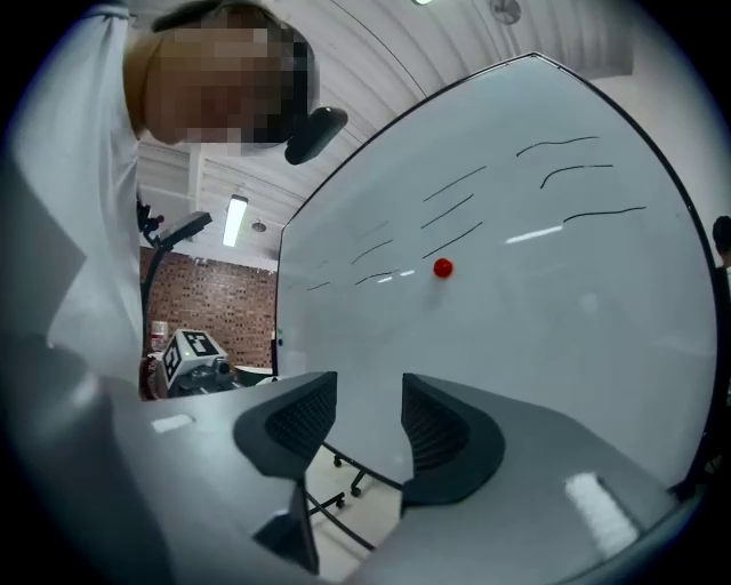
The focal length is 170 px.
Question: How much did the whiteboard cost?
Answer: Can't tell from the photo.

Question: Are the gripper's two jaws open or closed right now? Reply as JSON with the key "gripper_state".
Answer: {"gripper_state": "open"}

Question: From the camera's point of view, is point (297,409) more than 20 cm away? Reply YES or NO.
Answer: NO

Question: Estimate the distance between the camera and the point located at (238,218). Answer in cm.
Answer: approx. 189.8 cm

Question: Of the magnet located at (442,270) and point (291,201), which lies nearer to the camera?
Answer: the magnet located at (442,270)

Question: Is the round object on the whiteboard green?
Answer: No, it's red.

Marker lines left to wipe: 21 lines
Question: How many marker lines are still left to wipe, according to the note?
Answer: 21 lines

